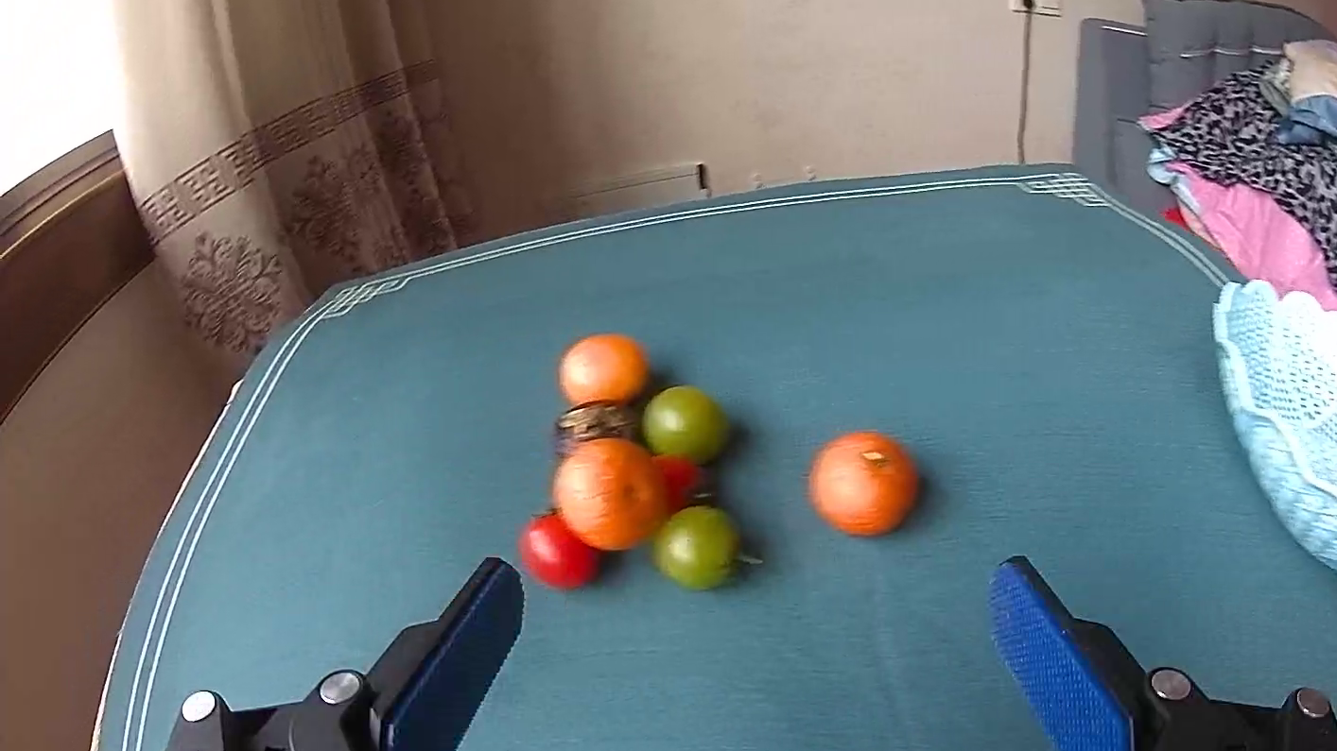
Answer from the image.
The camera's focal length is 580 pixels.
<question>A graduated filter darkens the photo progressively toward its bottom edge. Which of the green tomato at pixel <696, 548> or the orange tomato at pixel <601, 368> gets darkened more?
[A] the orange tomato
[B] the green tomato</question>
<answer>B</answer>
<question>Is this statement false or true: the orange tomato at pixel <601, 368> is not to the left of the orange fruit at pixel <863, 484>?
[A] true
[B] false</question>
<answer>B</answer>
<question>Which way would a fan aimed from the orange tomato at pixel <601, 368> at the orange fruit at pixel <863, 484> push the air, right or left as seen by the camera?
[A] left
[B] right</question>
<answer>B</answer>
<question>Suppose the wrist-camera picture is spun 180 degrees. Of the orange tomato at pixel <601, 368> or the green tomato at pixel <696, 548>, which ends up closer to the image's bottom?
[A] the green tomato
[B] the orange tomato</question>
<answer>B</answer>
